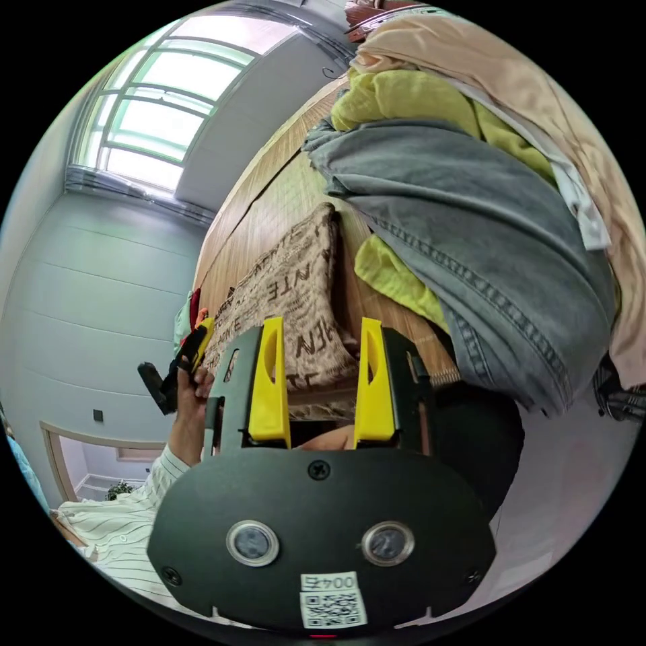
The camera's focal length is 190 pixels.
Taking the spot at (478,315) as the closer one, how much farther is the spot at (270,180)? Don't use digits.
four hundred seventy-three millimetres
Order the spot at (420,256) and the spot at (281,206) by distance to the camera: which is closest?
the spot at (420,256)
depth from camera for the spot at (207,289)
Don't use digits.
eight hundred seventy-nine millimetres
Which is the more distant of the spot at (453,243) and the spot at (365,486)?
the spot at (453,243)
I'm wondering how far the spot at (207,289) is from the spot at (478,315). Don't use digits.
one thousand ninety millimetres
